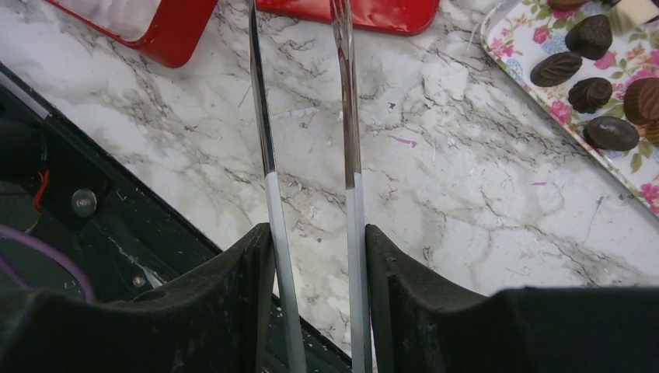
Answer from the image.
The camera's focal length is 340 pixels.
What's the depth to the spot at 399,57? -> The camera is 30.5 cm from the spot at 399,57.
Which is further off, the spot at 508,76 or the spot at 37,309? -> Probably the spot at 508,76.
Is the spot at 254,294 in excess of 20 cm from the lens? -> no
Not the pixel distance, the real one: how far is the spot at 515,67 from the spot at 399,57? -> About 10.0 cm.
